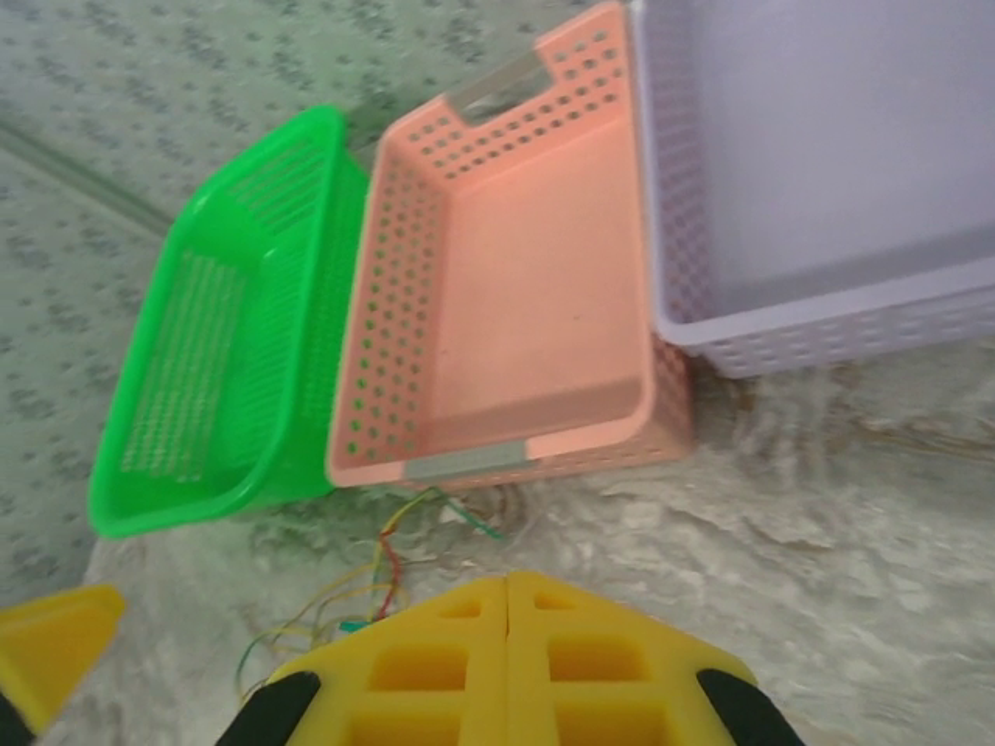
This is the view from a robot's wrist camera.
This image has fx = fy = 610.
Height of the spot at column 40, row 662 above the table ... 0.228 m
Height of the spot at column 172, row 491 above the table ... 0.038 m
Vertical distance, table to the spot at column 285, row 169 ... 0.066 m
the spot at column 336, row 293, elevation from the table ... 0.064 m
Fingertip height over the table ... 0.234 m
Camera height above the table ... 0.317 m
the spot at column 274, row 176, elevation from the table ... 0.066 m
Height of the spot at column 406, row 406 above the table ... 0.027 m
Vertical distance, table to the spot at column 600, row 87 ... 0.031 m
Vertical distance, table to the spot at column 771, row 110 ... 0.000 m
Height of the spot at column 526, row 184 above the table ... 0.000 m
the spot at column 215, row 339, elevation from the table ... 0.030 m
